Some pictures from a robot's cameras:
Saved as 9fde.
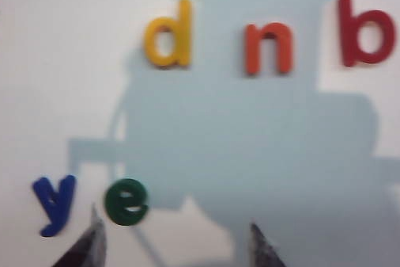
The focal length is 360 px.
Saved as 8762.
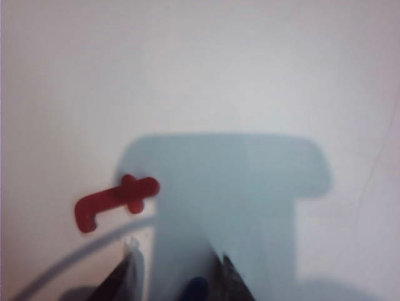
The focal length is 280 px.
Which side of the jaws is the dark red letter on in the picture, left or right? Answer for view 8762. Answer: left
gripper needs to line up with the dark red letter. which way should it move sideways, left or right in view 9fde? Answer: right
